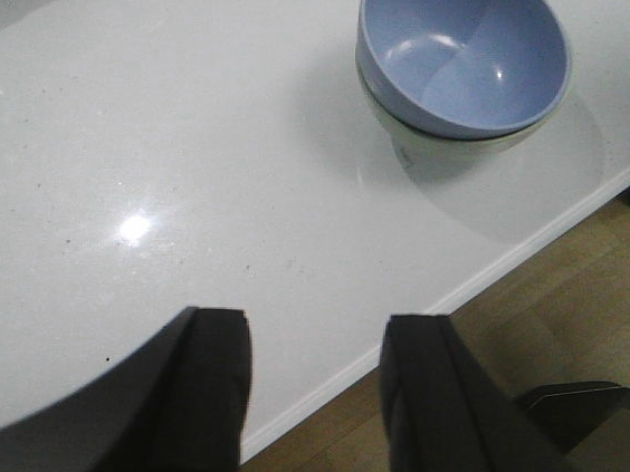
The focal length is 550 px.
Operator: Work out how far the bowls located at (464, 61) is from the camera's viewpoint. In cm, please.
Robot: It's 38.0 cm away.
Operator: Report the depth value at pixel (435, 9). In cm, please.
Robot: About 37.1 cm from the camera.
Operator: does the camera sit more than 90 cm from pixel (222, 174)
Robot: no
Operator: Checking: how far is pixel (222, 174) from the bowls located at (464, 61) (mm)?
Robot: Estimated: 186 mm.
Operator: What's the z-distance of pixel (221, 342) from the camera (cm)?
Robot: Somewhere near 10.3 cm.
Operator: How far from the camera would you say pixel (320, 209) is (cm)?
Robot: The depth is 36.6 cm.
